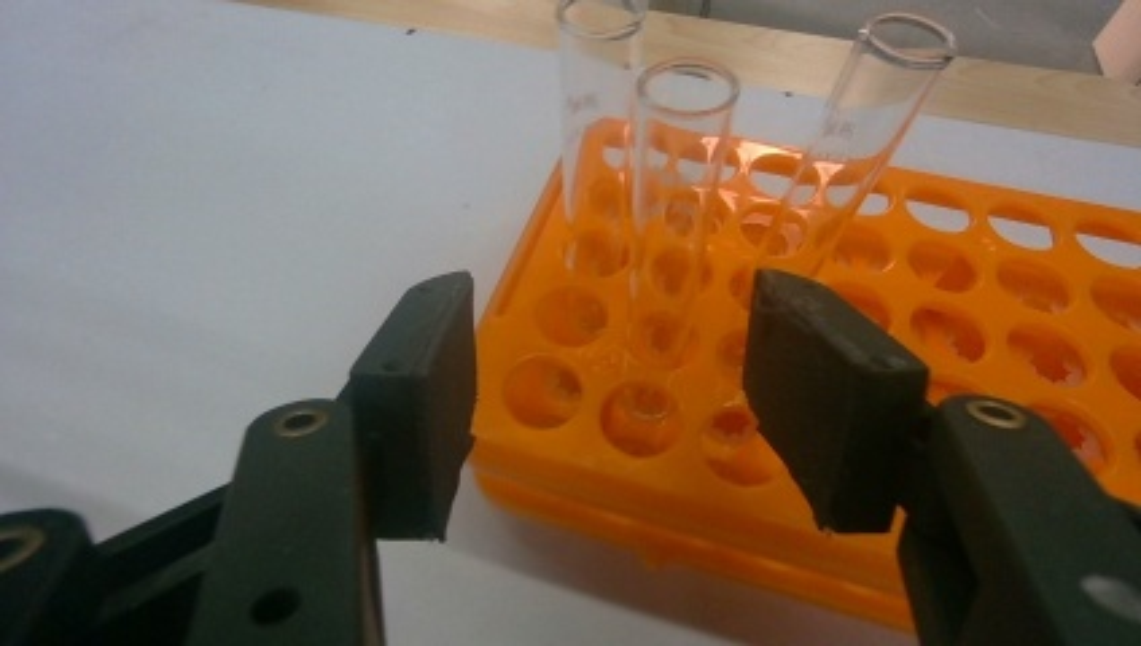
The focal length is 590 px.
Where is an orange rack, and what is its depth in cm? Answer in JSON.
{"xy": [983, 270], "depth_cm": 15.2}
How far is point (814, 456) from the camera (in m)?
0.084
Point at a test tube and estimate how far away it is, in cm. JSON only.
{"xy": [900, 55], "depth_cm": 9.0}
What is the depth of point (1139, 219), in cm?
16.5
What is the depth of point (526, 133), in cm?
26.5
